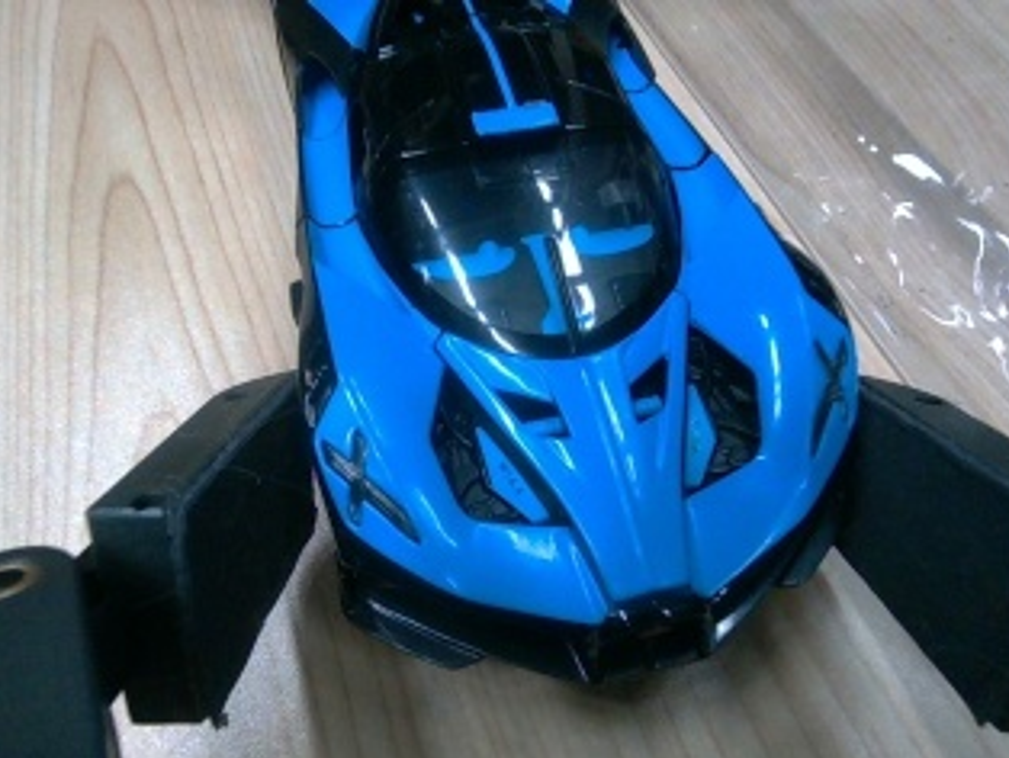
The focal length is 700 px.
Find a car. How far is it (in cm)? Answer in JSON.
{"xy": [580, 351], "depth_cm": 7.4}
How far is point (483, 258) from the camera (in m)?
0.08
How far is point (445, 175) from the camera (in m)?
0.08
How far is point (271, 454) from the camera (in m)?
0.08
